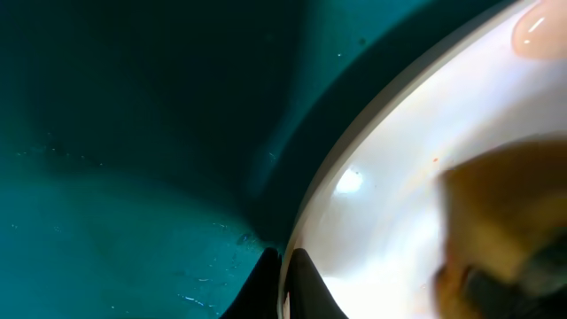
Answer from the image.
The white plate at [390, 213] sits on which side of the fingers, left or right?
Right.

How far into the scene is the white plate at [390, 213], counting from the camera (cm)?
10.0 centimeters.

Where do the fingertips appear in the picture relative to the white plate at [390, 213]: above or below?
Below.

